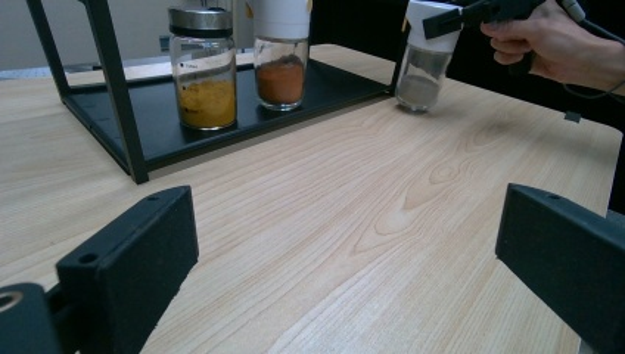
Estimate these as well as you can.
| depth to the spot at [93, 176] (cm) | 24.2 |
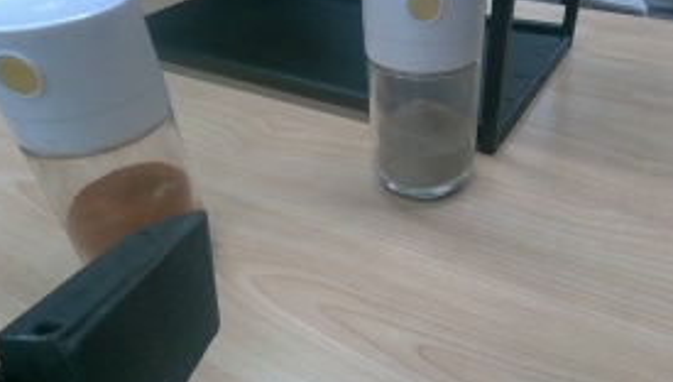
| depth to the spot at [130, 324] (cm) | 7.1 |
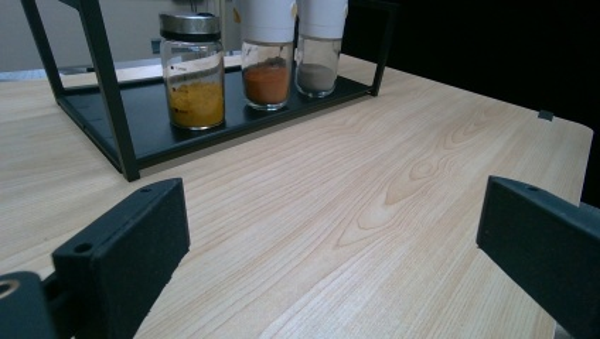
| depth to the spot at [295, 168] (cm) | 28.8 |
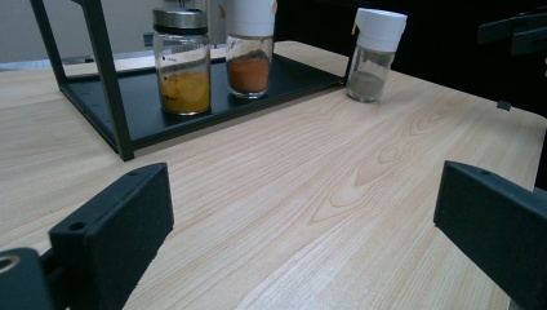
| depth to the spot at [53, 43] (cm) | 34.7 |
